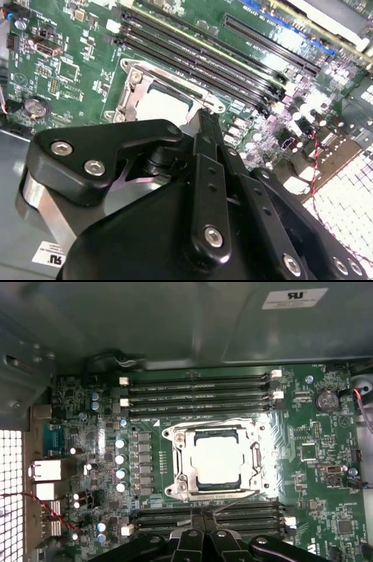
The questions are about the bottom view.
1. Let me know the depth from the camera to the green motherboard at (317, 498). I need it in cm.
Roughly 22.3 cm from the viewpoint.
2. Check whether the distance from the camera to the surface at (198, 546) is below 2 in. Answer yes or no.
no
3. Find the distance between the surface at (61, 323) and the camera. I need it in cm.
Looks like 13.9 cm.
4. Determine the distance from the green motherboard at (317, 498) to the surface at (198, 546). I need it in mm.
Around 181 mm.
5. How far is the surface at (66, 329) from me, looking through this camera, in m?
Maybe 0.147 m.
